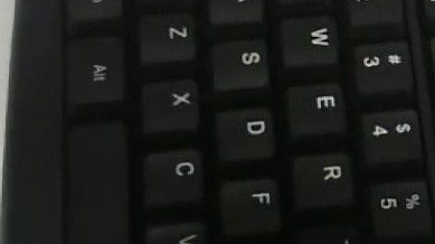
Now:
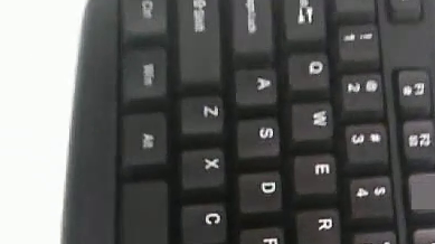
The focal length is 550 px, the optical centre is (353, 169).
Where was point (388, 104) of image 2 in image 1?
[410, 15]
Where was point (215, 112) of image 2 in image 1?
[183, 34]
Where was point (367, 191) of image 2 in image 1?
[386, 129]
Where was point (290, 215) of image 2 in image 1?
[285, 162]
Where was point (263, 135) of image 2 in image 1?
[246, 62]
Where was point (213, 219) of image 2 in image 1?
[185, 170]
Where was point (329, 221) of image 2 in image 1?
[337, 168]
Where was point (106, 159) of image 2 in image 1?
[49, 99]
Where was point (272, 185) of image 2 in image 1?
[260, 124]
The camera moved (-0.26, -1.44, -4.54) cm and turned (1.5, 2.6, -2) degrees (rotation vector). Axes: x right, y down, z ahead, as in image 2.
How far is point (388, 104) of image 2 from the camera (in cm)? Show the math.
In image 1: (410, 15)
Lens distortion: small
With the camera's turn undone = (410, 15) rotated by (-1.5, -2.6, 2) degrees = (390, 33)
Disparity in y = 33 - 104 = -71 px
Pixels from centre = 33 - 169 = -136 px
Depth = (focal length × move down - pixels from centre × move ahead) / disparity = (550 × (-1.44) - (-136) × (-4.54)) / (-71) = (-792 - 617.44) / (-71) = -1409.44 / (-71) = 19.9 cm
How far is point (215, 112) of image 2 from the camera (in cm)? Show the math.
In image 1: (183, 34)
Lens distortion: small
With the camera's turn undone = (183, 34) rotated by (-1.5, -2.6, 2) degrees = (161, 41)
Disparity in y = 41 - 112 = -71 px
Pixels from centre = 41 - 169 = -128 px
Depth = (focal length × move down - pixels from centre × move ahead) / disparity = (550 × (-1.44) - (-128) × (-4.54)) / (-71) = (-792 - 581.12) / (-71) = -1373.12 / (-71) = 19.3 cm
